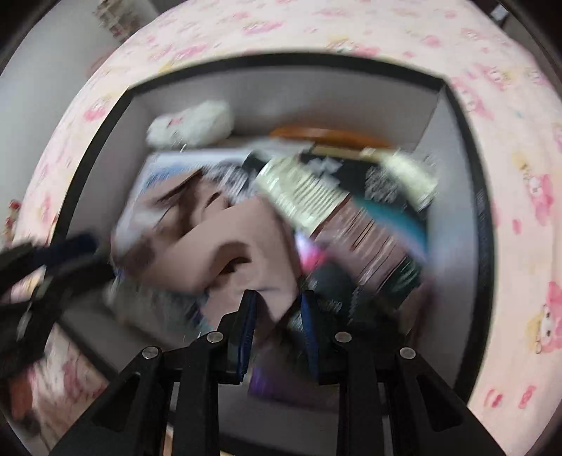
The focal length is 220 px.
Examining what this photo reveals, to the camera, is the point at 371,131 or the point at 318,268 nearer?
the point at 318,268

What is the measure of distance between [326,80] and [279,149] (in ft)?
0.24

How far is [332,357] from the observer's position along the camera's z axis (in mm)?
70

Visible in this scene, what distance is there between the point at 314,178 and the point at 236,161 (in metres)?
0.07

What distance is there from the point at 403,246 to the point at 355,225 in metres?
0.03

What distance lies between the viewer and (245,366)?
71 millimetres

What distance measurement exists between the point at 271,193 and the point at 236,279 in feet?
0.18

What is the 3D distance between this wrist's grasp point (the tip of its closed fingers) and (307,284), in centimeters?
1.9

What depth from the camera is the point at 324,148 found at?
16.3cm

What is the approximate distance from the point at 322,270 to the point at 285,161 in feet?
0.23

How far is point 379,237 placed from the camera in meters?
0.11

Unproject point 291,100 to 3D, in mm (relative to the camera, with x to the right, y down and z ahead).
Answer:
(10, -111, 146)

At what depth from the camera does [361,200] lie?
0.14 metres

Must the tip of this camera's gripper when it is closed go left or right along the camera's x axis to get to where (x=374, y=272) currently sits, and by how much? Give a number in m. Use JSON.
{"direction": "right", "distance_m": 0.051}

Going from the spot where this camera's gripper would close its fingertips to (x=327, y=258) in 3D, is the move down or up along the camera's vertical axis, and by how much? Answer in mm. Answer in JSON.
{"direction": "up", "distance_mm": 25}

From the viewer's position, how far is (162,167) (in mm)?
184

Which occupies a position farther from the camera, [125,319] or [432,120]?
[125,319]

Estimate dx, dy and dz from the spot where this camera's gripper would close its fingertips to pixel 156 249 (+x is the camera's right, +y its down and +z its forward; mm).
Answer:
(-84, -30, 2)

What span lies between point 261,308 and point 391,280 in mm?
74

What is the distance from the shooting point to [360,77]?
11.1 centimetres

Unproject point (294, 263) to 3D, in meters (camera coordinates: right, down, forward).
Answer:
(0.009, 0.014, 0.124)

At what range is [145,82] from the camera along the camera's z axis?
0.14m

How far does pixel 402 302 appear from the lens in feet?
0.34

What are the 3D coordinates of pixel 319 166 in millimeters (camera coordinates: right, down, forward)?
(29, -53, 147)
